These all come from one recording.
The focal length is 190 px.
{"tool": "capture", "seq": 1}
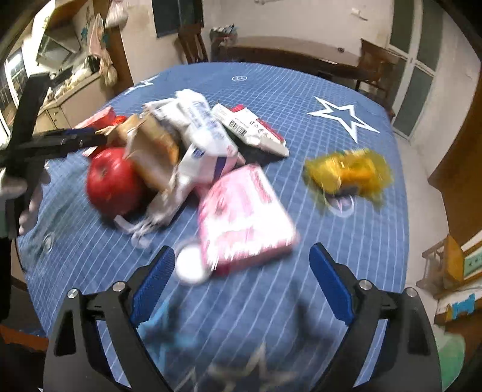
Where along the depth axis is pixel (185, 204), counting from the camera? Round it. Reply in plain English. The camera is separated from pixel (185, 204) by 17 centimetres.
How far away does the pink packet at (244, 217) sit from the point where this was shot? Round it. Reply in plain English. From the lens, the pink packet at (244, 217) is about 14 centimetres away.
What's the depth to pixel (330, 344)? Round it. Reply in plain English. The camera depth at pixel (330, 344) is 10 centimetres.
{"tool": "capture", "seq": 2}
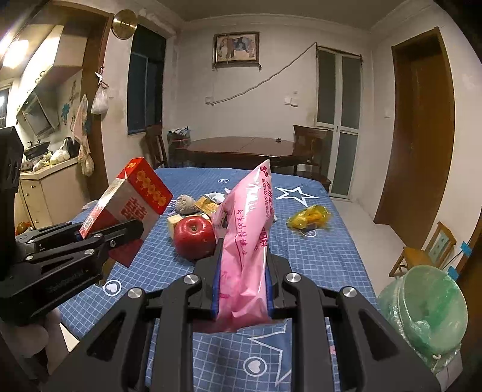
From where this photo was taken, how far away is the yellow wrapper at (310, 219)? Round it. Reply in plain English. The distance from the camera to the yellow wrapper at (310, 219) comes out to 39 centimetres.
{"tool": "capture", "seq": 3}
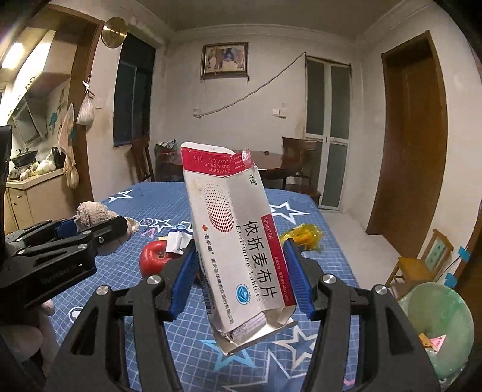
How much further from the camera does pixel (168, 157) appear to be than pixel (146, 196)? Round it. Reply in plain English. From the camera, pixel (168, 157) is more distant than pixel (146, 196) by 149 centimetres.
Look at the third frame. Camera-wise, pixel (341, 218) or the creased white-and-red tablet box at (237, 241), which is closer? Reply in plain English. Of pixel (341, 218) and the creased white-and-red tablet box at (237, 241), the shallower in depth is the creased white-and-red tablet box at (237, 241).
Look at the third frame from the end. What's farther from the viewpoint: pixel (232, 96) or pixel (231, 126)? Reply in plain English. Comparing pixel (231, 126) and pixel (232, 96), the more distant object is pixel (232, 96).
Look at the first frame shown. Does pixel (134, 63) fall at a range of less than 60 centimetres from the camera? No
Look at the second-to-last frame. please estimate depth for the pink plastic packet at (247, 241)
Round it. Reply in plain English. The picture puts the pink plastic packet at (247, 241) at a depth of 9 centimetres.
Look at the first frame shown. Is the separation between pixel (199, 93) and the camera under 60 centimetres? Yes
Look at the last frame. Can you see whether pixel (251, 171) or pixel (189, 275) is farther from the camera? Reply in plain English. In terms of distance to the camera, between pixel (251, 171) and pixel (189, 275) the larger belongs to pixel (251, 171).
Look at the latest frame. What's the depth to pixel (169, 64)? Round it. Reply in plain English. The camera sees pixel (169, 64) at a depth of 193 centimetres.
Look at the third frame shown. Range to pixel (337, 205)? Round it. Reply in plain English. Pixel (337, 205) lies at roughly 234 centimetres from the camera.
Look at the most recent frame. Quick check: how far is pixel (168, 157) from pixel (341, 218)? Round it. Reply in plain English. From pixel (168, 157) to pixel (341, 218) it is 231 centimetres.
